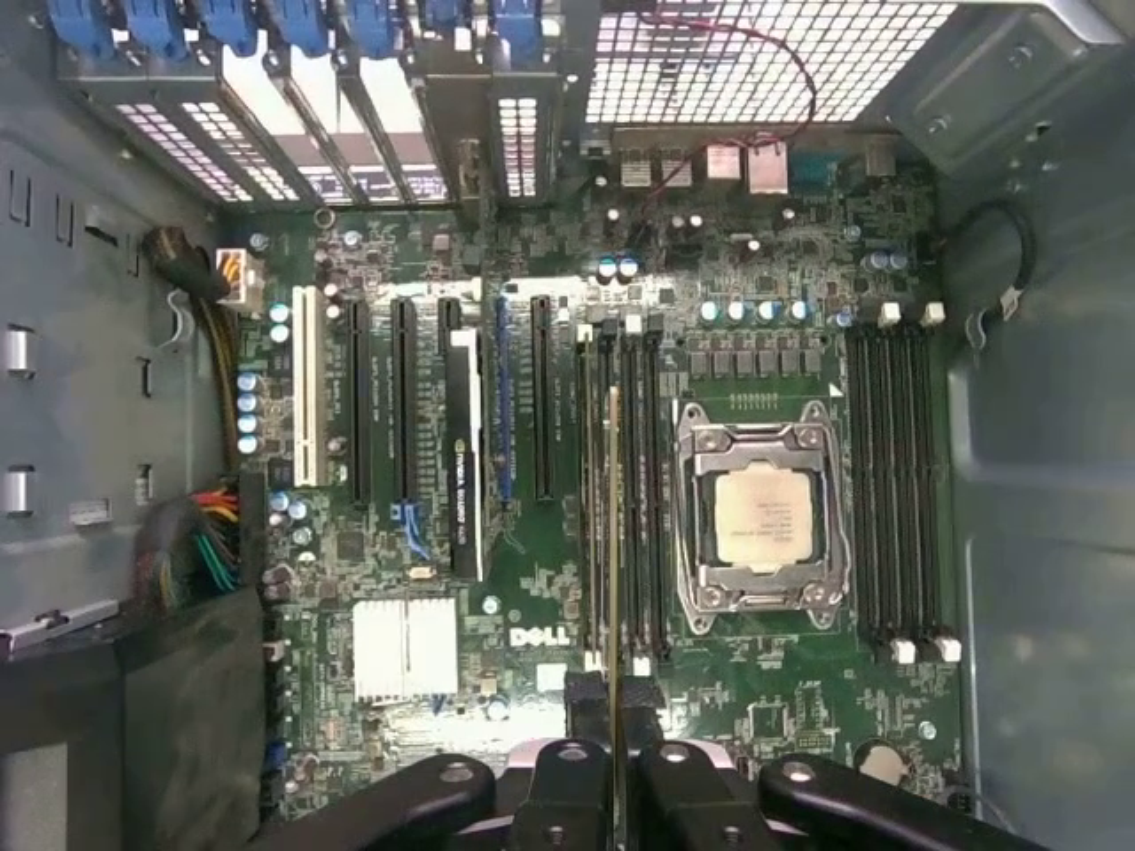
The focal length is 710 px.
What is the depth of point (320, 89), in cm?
22.2
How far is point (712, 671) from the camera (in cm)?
31.3
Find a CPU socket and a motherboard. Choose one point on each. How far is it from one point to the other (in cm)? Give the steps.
CPU socket: pixel (758, 504), depth ≈ 31.0 cm
Motherboard: pixel (671, 426), depth ≈ 31.6 cm
Offset in the image plane ≈ 5.1 cm
Depth offset = 31.6 − 31.0 = 0.6 cm
Straight-line distance = √(offset in the image plane² + depth offset²) = √(5.1² + 0.6²) = 5.1 cm
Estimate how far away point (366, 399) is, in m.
0.308
